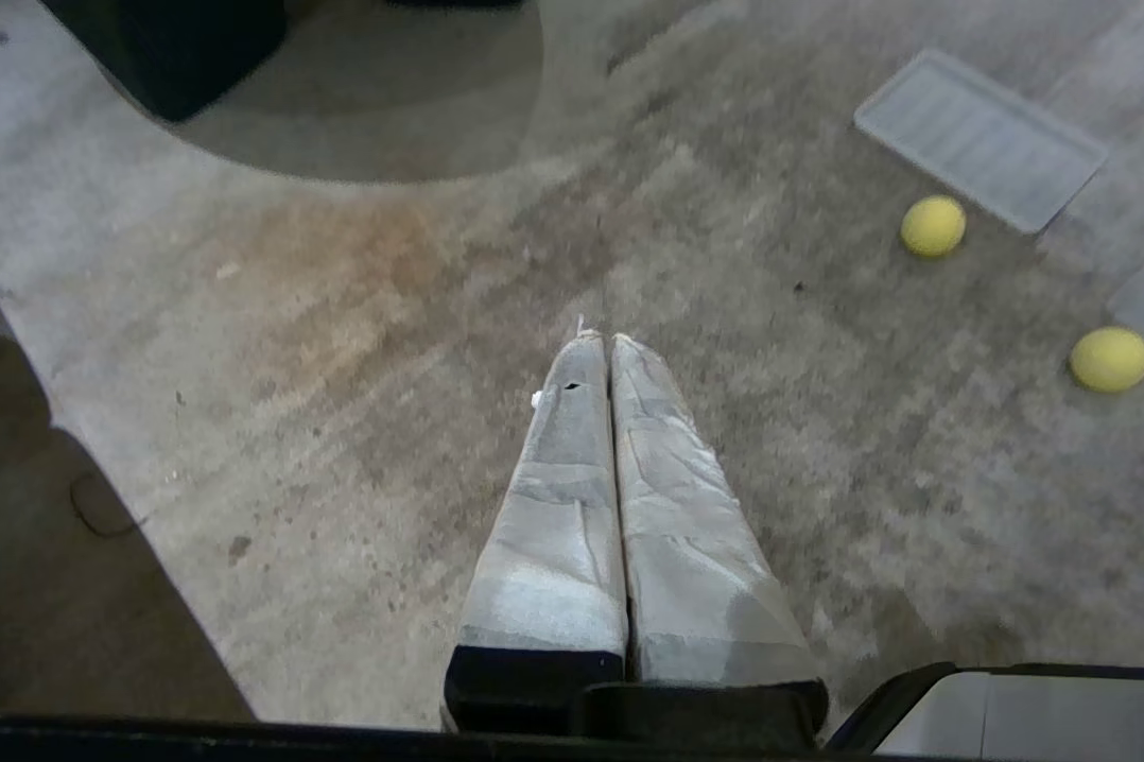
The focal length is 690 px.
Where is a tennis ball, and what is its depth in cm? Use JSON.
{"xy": [933, 224], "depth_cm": 77.4}
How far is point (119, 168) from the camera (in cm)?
91.8
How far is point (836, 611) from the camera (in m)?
0.664
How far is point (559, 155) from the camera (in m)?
0.898
